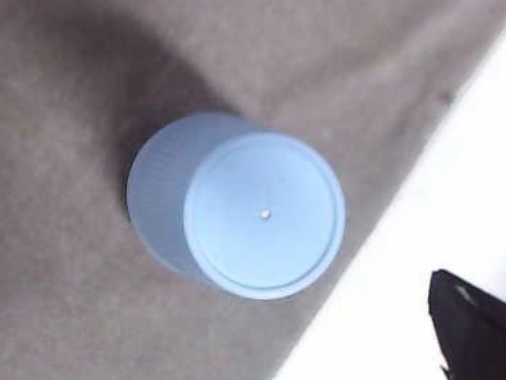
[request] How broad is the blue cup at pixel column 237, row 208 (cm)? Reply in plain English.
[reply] The blue cup at pixel column 237, row 208 has a width of 5.5 cm.
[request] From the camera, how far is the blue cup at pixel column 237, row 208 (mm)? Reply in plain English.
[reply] Measured from the camera, the blue cup at pixel column 237, row 208 is 213 mm away.
